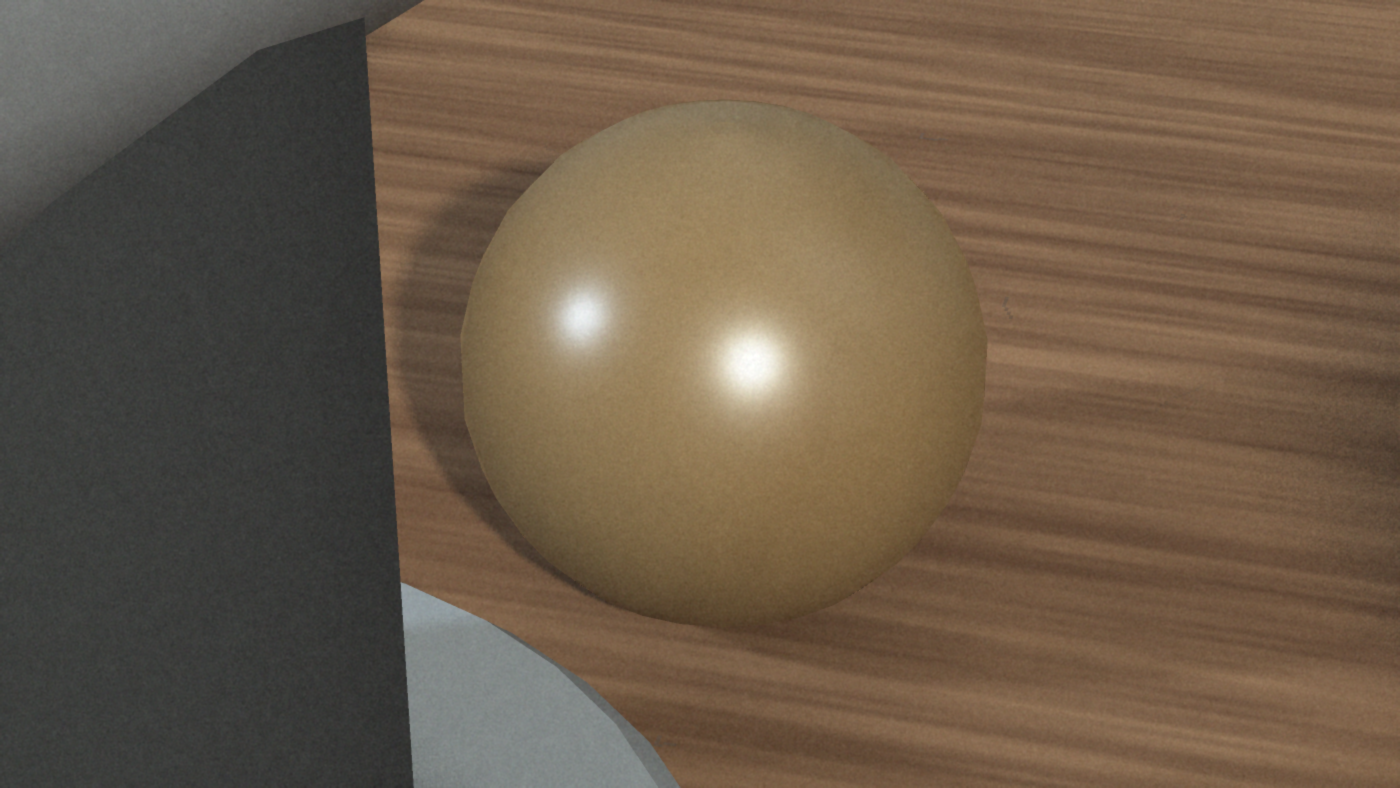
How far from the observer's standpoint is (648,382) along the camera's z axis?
35.2 cm

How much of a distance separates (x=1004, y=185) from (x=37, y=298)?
30.1 cm

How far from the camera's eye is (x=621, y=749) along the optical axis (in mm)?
315

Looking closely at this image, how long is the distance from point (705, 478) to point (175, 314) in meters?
0.138

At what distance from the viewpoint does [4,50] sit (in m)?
0.182

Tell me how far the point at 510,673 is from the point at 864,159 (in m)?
0.083

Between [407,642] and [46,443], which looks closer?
[46,443]

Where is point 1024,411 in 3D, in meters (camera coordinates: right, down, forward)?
(0.047, 0.003, 0.437)

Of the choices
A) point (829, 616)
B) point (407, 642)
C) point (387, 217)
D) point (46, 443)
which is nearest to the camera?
point (46, 443)

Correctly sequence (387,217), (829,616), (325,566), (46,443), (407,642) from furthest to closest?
1. (387,217)
2. (829,616)
3. (407,642)
4. (325,566)
5. (46,443)

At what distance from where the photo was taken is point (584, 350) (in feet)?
1.165

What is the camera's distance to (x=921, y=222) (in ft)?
1.209

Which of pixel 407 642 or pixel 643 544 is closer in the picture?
pixel 407 642

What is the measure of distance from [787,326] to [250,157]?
0.137m

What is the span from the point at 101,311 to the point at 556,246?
0.147 metres

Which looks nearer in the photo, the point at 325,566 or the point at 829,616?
the point at 325,566

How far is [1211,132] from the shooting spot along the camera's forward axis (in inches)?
20.16

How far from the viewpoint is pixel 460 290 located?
0.467 meters

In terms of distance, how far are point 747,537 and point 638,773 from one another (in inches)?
2.06

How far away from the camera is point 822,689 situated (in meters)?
0.381

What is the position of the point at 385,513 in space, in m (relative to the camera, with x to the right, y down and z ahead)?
(-0.027, 0.010, 0.259)

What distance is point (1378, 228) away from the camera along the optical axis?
483mm

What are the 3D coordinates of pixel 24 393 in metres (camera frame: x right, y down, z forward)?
(-0.048, 0.000, 0.216)
